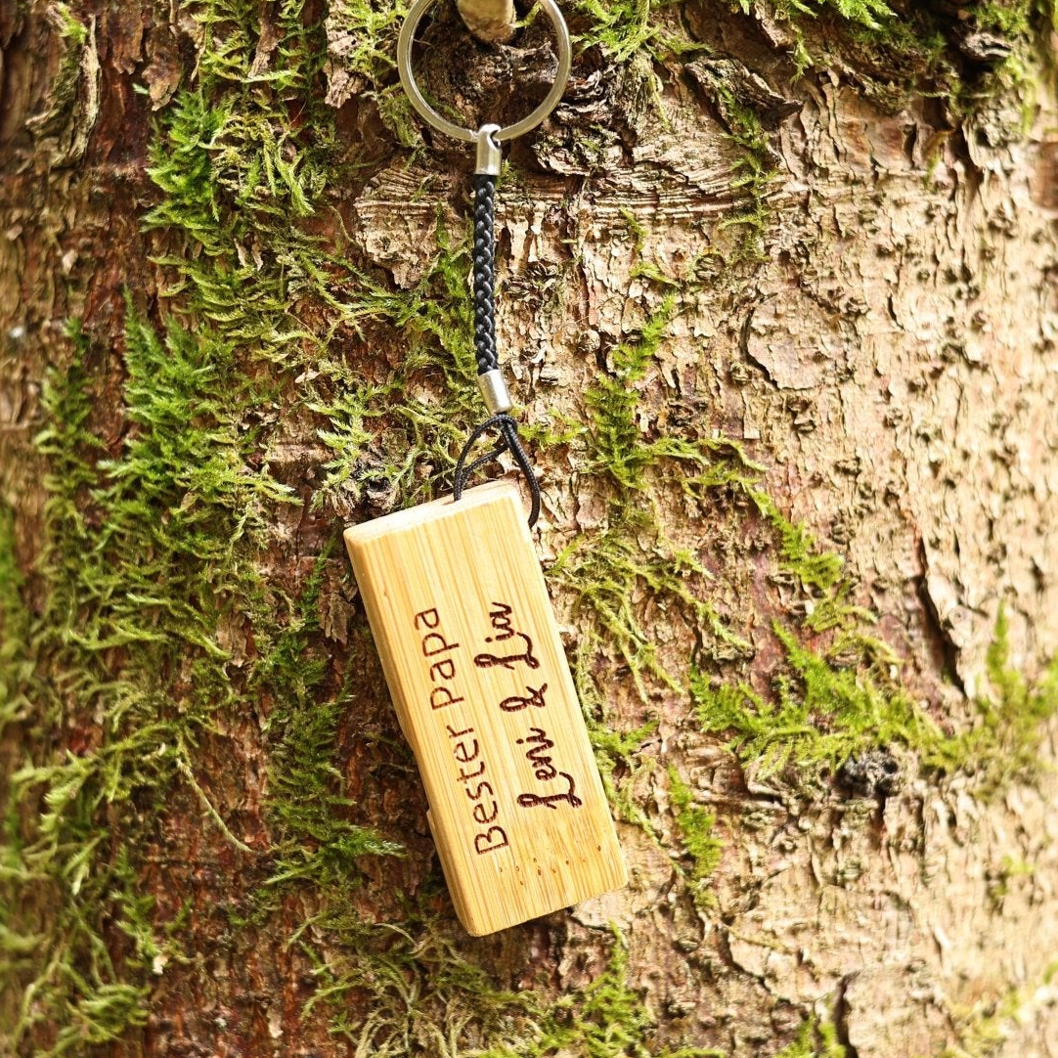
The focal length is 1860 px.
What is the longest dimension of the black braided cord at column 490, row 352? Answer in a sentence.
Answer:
Measured along its longest side, the black braided cord at column 490, row 352 is about 53 millimeters.
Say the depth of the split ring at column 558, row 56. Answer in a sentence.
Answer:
Along the camera's viewing axis, the split ring at column 558, row 56 is 282 millimeters out.
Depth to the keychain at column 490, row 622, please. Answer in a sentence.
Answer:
The distance from the camera to the keychain at column 490, row 622 comes out to 286 millimeters.
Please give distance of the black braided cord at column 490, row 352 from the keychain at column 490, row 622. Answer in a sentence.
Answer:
The Euclidean distance from the black braided cord at column 490, row 352 to the keychain at column 490, row 622 measures 41 millimeters.
